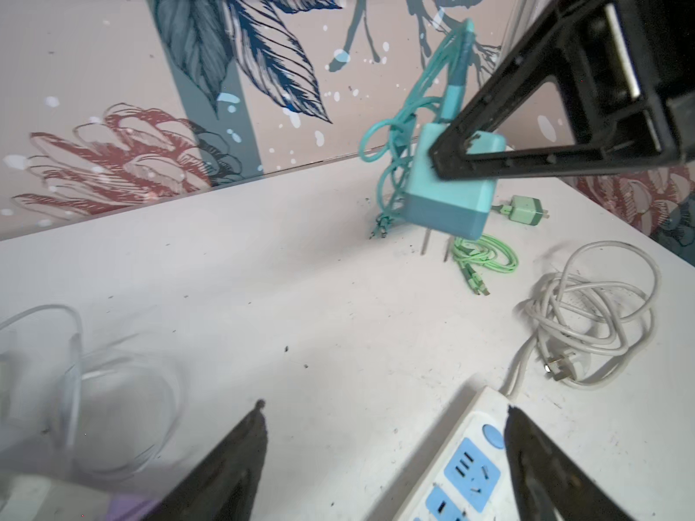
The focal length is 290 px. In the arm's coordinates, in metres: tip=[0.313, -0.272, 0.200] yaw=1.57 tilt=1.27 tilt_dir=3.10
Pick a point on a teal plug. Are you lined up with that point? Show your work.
Teal plug: pixel (452, 199)
Where the gripper would land if lowered vertically: (354, 508)
Gap right in the image ≈ 0.029 m
Gap up in the image ≈ 0.080 m
Image right, in the arm's axes = (cos(yaw), sin(yaw)) = (cos(1.57), sin(1.57)) = (0.001, 1.000)
Image up, in the arm's axes = (-sin(yaw), cos(yaw)) = (-1.000, 0.001)
Move = gap right × image right + gap up × image up = 0.029 × (0.001, 1.000) + 0.080 × (-1.000, 0.001) = (-0.080, 0.029) m
Goal = tip + move = (0.313, -0.272) + (-0.080, 0.029) = (0.233, -0.243) m
Length of the move = √((-0.080)² + 0.029²) = 0.085 m
Lined up (within 0.02 m)? 0.085 ≥ 0.02, so no
